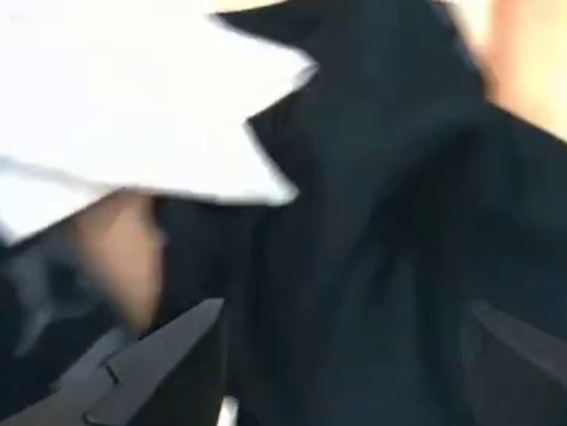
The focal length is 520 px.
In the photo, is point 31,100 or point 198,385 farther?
point 31,100

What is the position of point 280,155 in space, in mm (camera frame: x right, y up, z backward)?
(-1, 24, -219)

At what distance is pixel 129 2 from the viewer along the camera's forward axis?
217mm

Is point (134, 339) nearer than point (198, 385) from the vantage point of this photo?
No

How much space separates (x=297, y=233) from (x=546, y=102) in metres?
0.138

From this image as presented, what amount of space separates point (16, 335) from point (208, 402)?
4.72 inches

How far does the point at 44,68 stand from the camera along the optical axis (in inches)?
8.14

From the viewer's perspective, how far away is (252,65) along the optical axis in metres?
0.223

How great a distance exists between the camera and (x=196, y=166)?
213 millimetres

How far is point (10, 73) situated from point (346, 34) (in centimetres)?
13.5

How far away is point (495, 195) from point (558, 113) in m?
0.055

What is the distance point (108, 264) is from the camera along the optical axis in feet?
0.670

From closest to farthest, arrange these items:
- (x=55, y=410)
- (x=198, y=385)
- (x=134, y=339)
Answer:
(x=55, y=410) < (x=198, y=385) < (x=134, y=339)

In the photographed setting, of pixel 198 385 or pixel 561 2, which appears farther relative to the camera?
pixel 561 2

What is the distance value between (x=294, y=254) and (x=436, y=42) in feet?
0.369

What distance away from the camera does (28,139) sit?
200 mm

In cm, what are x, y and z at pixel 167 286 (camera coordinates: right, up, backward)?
(-4.5, -2.9, -20.5)

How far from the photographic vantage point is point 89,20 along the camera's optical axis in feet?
0.699

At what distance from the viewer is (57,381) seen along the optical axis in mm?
179

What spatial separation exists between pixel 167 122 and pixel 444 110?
11.8cm

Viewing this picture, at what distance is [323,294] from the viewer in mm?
212

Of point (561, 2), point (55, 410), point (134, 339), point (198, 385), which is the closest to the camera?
point (55, 410)

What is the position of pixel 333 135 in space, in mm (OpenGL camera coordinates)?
(21, 32, -221)
